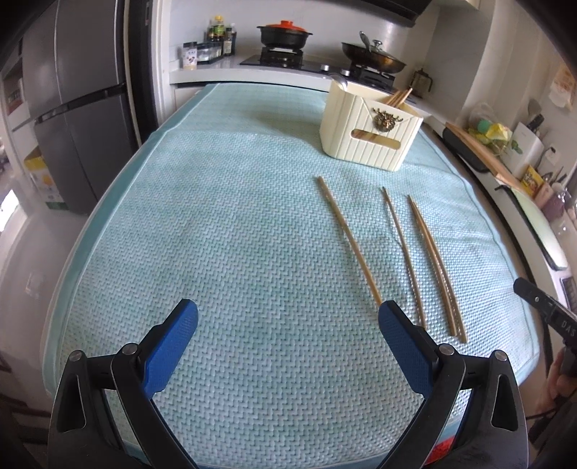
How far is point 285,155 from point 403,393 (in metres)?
0.38

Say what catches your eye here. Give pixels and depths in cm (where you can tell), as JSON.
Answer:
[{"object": "black pot", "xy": [284, 34]}, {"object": "cream utensil holder", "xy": [371, 130], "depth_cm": 32.6}, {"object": "fridge", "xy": [79, 108]}, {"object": "light blue mat", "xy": [216, 235], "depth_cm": 24.3}]

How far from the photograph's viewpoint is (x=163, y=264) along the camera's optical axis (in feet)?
0.69

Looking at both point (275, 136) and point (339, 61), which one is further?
point (339, 61)

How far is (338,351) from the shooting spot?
181 millimetres

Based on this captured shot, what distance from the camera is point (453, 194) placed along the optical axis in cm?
40.2

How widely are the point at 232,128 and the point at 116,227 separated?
0.977 ft

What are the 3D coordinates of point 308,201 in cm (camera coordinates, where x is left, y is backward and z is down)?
(-3.0, -29.9, -5.1)

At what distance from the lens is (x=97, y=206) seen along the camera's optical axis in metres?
0.24

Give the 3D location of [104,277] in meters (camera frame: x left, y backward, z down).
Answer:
(0.202, -0.183, 0.042)

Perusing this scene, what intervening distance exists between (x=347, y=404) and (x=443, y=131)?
89.2 centimetres

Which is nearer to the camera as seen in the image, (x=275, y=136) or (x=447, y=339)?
(x=447, y=339)

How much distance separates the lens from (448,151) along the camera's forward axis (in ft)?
1.94

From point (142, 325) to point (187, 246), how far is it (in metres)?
0.10

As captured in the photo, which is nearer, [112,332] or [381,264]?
[112,332]

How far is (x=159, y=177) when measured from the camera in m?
0.29

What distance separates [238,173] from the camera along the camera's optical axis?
0.32m

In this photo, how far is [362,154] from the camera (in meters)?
0.37
